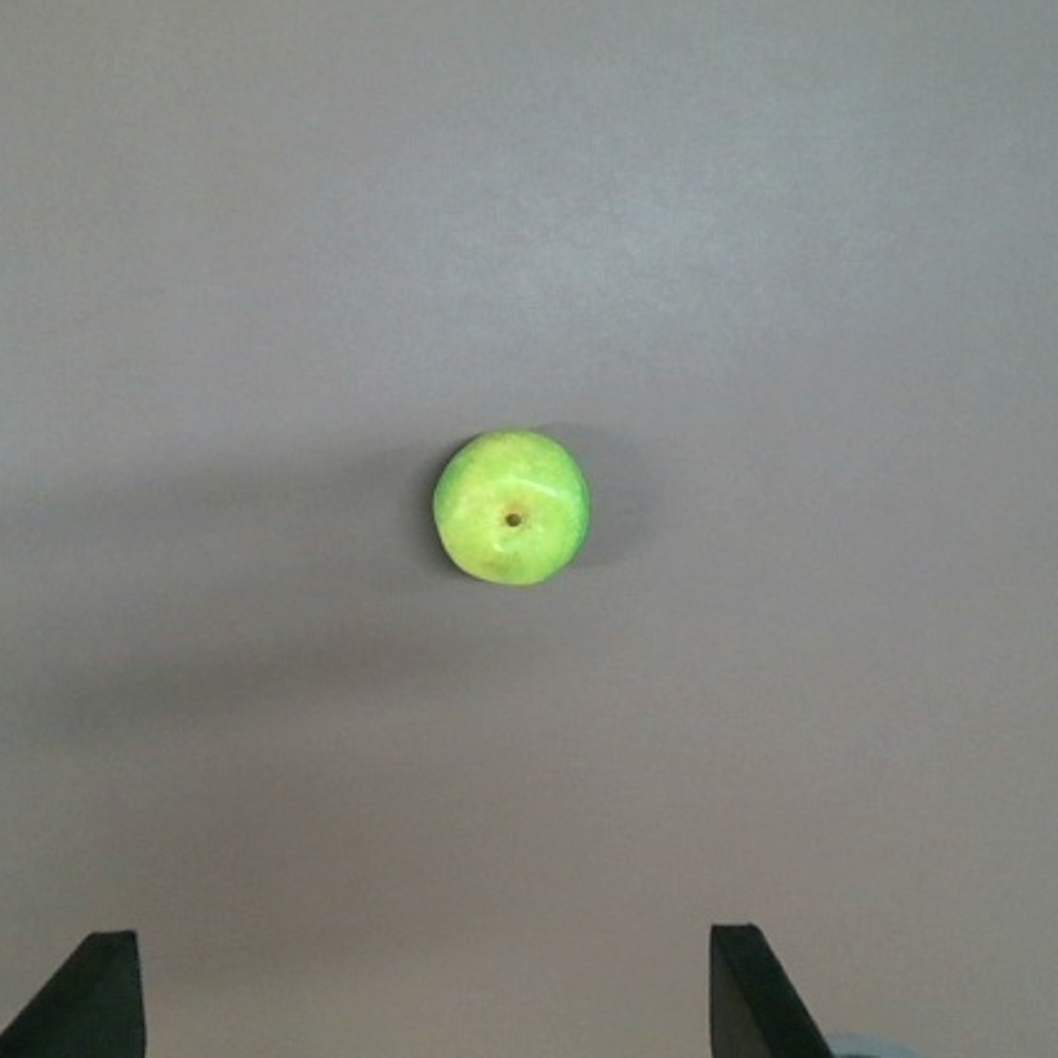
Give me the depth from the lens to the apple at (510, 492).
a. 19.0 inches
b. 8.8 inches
a. 19.0 inches
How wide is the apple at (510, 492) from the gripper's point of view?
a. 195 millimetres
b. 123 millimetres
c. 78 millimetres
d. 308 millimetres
c. 78 millimetres
